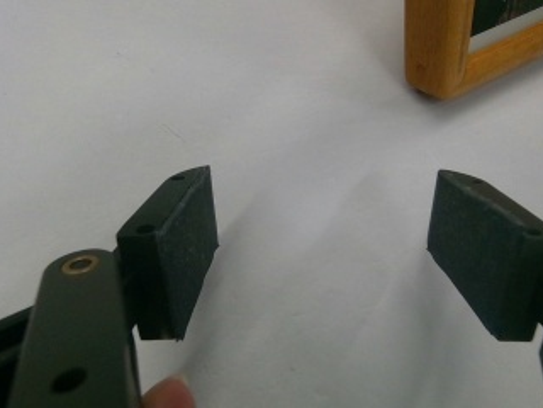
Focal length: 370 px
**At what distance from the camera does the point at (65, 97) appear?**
About 14.5 centimetres

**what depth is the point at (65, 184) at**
About 12.8 centimetres

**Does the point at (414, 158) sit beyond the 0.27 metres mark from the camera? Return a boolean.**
False

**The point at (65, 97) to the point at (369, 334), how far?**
About 13.8 centimetres

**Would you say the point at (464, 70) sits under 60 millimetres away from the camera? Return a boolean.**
False

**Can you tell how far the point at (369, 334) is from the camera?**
About 10.7 centimetres

